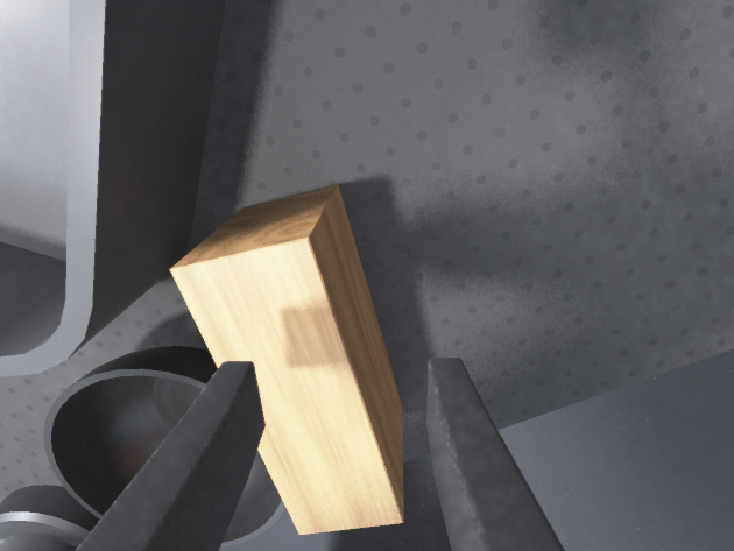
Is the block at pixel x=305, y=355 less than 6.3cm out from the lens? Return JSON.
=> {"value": false}
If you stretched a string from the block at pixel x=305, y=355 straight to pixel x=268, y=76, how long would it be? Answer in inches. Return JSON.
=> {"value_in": 3.9}
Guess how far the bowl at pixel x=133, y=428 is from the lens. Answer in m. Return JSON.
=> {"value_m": 0.208}
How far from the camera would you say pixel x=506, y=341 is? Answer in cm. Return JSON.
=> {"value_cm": 19.0}
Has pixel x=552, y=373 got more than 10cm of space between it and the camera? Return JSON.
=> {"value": true}
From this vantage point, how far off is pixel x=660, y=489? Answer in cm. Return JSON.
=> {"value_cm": 141.9}
